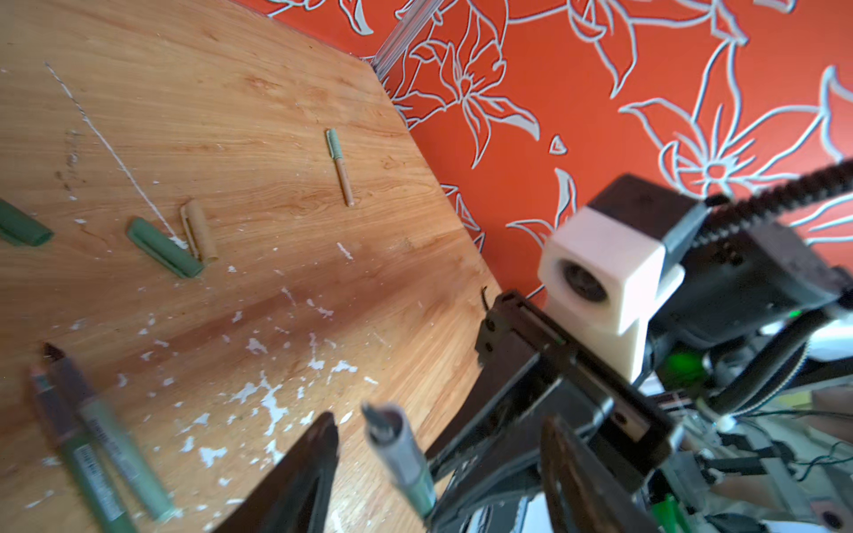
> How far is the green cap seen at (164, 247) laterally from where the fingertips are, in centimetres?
21.7 cm left
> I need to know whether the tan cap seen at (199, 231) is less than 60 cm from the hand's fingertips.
Yes
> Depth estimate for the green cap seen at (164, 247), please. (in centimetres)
24.3 cm
